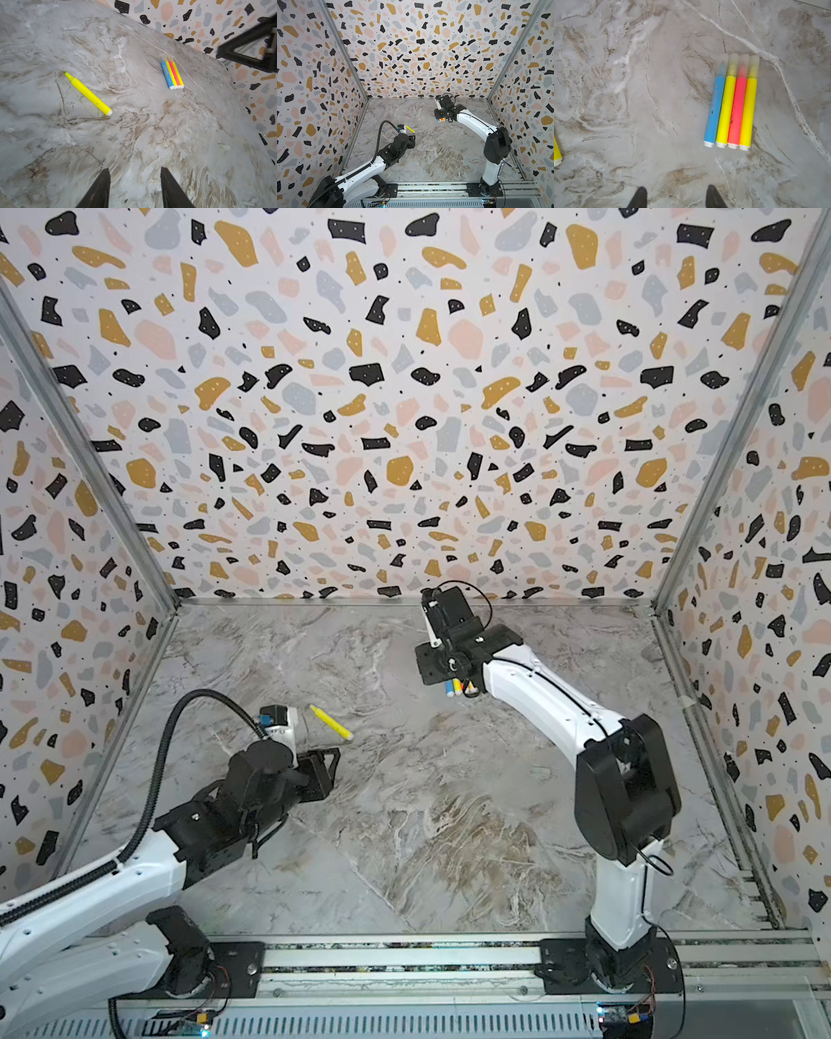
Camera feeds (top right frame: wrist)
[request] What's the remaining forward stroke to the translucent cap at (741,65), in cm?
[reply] 19.6 cm
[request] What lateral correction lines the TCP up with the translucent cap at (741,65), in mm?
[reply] 102 mm right
